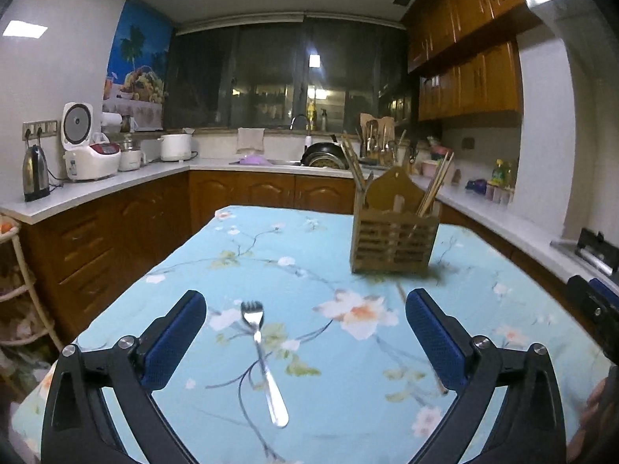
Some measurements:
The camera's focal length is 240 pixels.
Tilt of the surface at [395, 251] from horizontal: 89°
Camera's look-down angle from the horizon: 21°
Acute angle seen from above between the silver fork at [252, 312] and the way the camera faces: 22°
